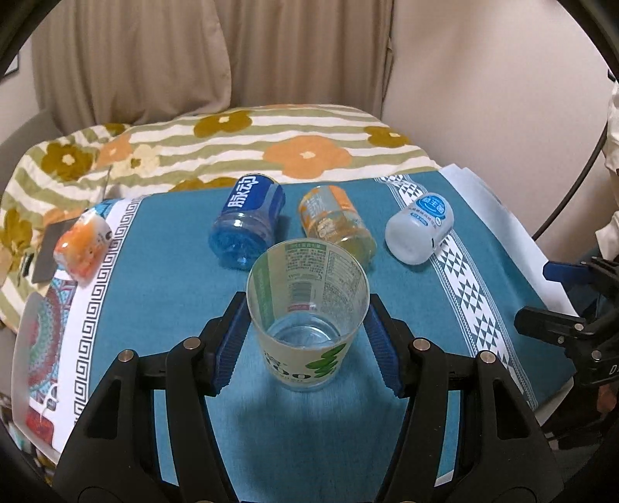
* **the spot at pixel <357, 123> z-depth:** 99.4cm
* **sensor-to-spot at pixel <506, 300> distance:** 21.6cm
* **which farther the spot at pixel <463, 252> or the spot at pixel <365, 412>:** the spot at pixel <463, 252>
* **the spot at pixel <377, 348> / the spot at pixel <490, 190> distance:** 36.2cm
